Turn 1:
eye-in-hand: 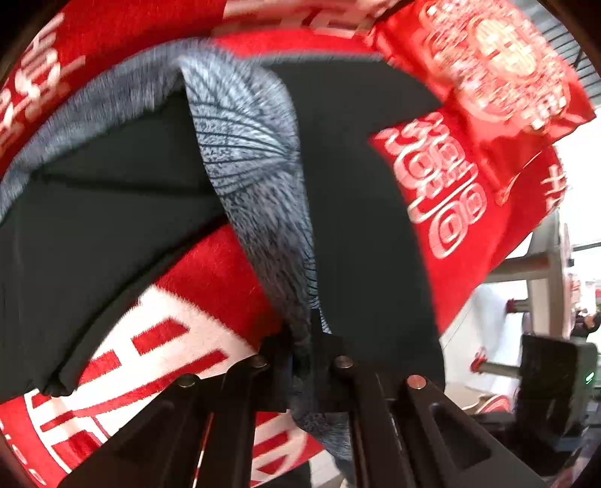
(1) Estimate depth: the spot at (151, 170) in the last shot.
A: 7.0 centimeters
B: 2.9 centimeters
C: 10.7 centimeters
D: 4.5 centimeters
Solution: C: 10.7 centimeters
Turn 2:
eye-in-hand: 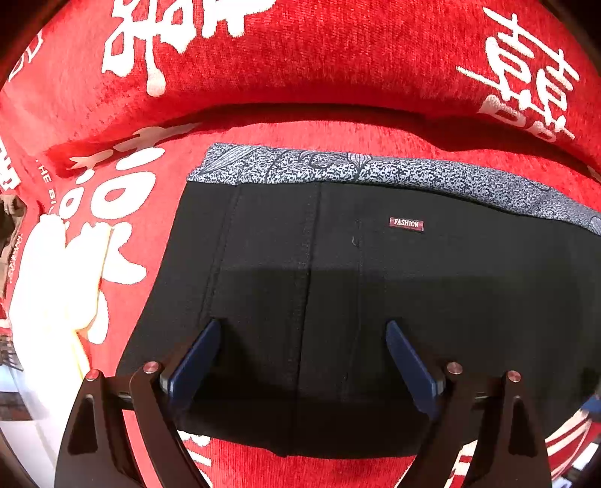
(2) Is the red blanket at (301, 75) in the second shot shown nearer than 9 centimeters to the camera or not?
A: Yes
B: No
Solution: B: No
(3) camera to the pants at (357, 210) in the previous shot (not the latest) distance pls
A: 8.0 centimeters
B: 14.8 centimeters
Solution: B: 14.8 centimeters
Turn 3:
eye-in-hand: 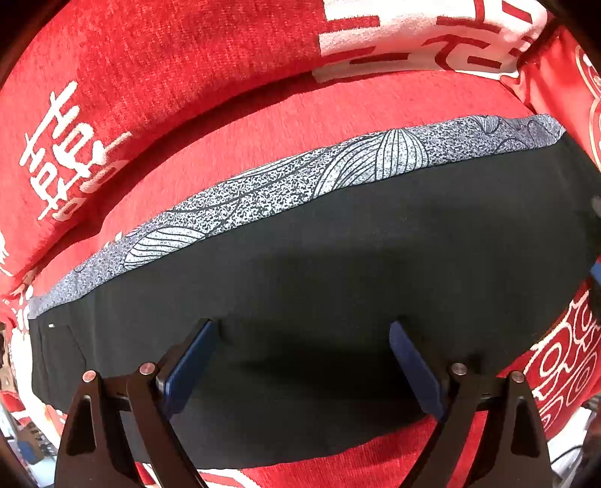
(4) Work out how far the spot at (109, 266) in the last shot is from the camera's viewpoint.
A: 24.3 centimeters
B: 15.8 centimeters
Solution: B: 15.8 centimeters
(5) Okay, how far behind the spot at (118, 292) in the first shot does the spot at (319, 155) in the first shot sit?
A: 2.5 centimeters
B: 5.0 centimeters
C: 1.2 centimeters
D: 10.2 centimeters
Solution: B: 5.0 centimeters
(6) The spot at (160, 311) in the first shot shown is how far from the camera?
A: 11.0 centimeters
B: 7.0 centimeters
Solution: A: 11.0 centimeters
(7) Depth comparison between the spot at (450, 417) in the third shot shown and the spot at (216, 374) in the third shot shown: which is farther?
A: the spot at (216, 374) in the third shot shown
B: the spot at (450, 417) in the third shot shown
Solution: A: the spot at (216, 374) in the third shot shown
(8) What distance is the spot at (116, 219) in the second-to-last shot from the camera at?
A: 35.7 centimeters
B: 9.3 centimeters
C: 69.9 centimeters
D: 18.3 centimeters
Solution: D: 18.3 centimeters
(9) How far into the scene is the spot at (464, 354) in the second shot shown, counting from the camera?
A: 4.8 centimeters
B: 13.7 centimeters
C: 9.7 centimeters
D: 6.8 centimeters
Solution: C: 9.7 centimeters
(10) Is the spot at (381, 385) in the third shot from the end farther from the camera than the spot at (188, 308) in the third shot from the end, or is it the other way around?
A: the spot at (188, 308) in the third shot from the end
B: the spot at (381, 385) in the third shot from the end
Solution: A: the spot at (188, 308) in the third shot from the end
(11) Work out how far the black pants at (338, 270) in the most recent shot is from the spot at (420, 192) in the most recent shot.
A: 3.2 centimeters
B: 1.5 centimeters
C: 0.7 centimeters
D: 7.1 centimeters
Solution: D: 7.1 centimeters
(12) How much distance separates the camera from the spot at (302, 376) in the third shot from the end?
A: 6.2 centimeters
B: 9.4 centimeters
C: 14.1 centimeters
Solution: B: 9.4 centimeters
